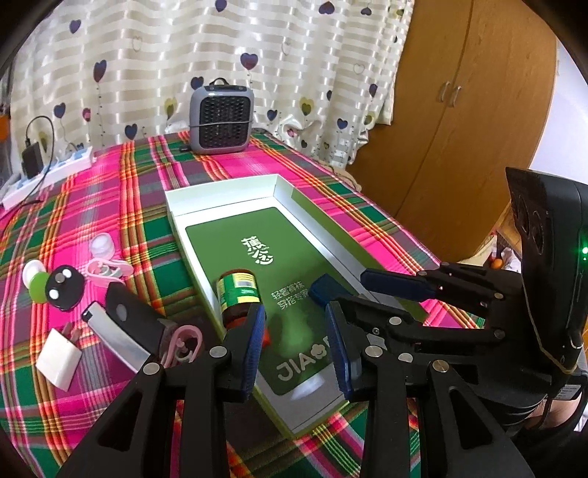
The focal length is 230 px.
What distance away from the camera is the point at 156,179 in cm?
28.6

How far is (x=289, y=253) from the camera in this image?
0.231 m

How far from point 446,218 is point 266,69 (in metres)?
0.880

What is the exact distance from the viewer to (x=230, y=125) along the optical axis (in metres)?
0.349

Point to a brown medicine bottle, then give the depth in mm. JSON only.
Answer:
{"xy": [238, 299], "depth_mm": 148}

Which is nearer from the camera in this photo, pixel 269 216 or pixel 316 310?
pixel 316 310

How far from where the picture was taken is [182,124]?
542 mm

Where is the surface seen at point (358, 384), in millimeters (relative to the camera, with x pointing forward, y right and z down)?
(66, 23, 47)

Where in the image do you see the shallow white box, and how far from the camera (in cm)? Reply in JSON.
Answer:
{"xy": [221, 191], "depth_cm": 24.8}

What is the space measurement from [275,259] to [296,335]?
0.080 m

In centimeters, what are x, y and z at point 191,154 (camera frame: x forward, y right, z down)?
(36.9, -19.1, -18.0)

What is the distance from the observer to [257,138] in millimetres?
500

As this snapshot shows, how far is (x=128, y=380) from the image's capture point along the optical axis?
10.8 cm

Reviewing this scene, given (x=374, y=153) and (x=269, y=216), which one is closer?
(x=269, y=216)

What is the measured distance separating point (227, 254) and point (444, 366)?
19.4 centimetres

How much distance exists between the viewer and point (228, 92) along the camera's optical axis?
307 millimetres

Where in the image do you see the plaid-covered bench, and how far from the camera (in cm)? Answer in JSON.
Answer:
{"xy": [368, 221], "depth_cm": 31.4}

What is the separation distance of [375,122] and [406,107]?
0.173 metres

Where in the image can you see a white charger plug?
(59, 359)

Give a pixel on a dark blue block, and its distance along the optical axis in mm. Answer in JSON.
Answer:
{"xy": [325, 289], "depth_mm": 187}

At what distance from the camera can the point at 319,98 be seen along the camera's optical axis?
0.695m

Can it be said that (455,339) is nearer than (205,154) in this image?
Yes
